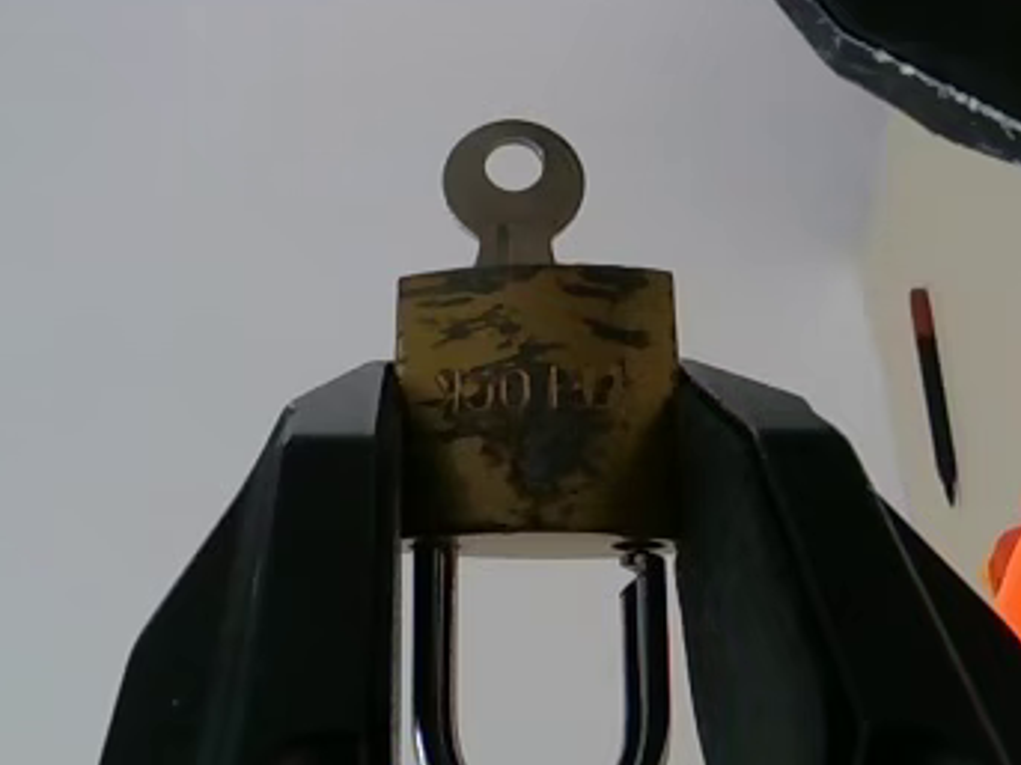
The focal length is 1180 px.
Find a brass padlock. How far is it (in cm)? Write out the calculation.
Position in the image: (537, 367)
Opposite edges: (400, 337), (674, 337)
Size in pixels = 674 − 400 = 274 px
Actual size ≈ 2.3 cm
Distance = focal length × actual size / size in pixels = 1180 × 2.3 / 274 = 9.9 cm
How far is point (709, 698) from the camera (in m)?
0.085
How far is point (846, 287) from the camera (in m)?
0.833
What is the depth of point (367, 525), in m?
0.073
